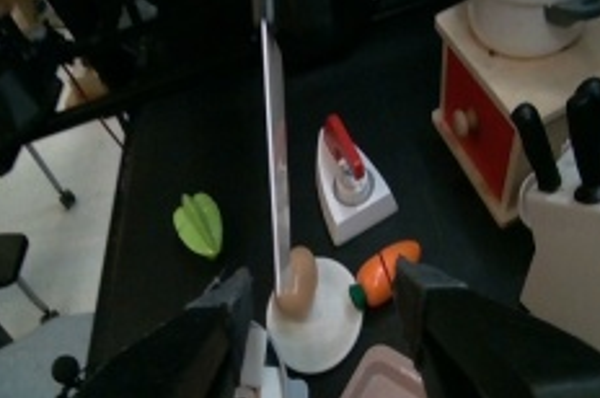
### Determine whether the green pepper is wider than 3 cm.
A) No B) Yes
B

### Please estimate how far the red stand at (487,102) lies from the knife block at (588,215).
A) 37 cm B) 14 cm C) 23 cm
B

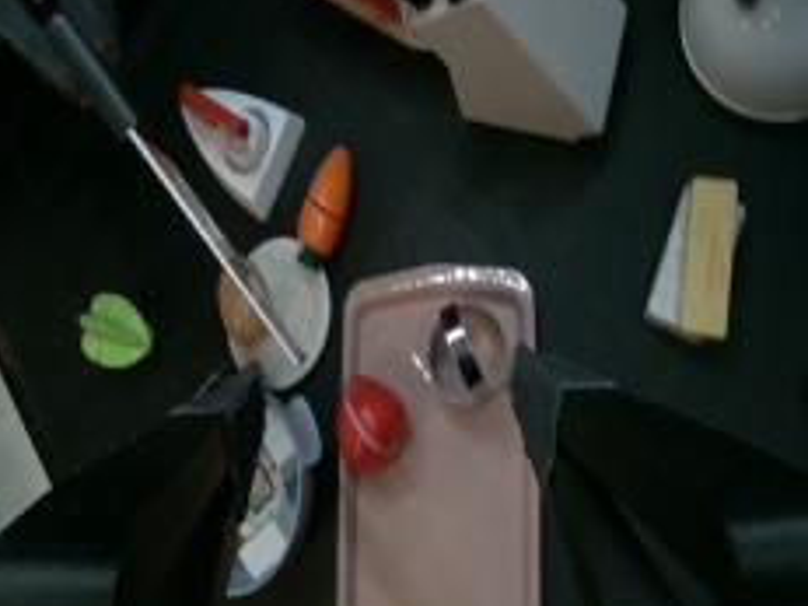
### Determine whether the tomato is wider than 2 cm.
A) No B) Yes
B

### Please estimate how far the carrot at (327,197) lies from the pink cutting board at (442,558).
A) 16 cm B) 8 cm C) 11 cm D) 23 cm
D

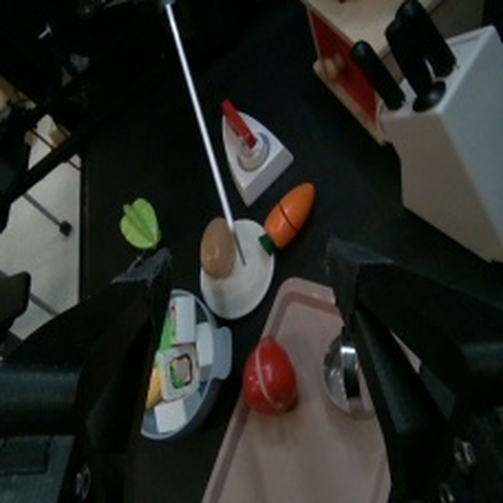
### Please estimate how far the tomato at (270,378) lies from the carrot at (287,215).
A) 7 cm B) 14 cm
B

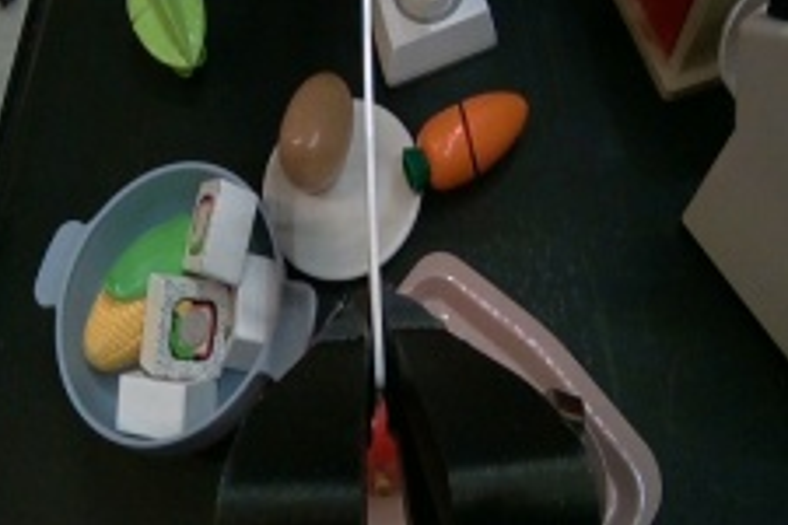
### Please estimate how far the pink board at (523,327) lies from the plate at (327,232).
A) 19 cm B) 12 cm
B

